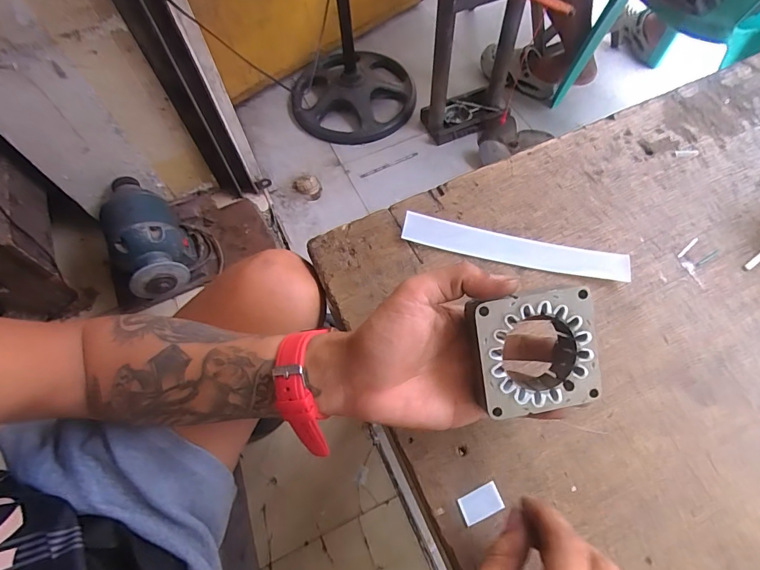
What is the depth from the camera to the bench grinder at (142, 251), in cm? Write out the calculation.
Opposite edges: (132, 177), (163, 300)
Actual size parallel to the image plane ≈ 27.0 cm
Size in the image = √((163 - 132)² + (300 - 177)²) = 127 px
Focal length ≈ 410 px
Depth = focal length × actual size / size in the image = 410 × 27.0 / 127 = 87.2 cm
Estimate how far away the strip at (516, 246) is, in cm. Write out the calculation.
Opposite edges: (401, 225), (631, 272)
Actual size parallel to the image plane ≈ 21.6 cm
Size in the image = √((631 - 401)² + (272 - 225)²) = 235 px
Depth = focal length × actual size / size in the image = 410 × 21.6 / 235 = 37.7 cm
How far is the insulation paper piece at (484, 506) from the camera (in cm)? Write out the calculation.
Opposite edges: (461, 514), (499, 494)
Actual size parallel to the image plane ≈ 3.1 cm
Size in the image = √((499 - 461)² + (514 - 494)²) = 43 px
Depth = focal length × actual size / size in the image = 410 × 3.1 / 43 = 29.6 cm
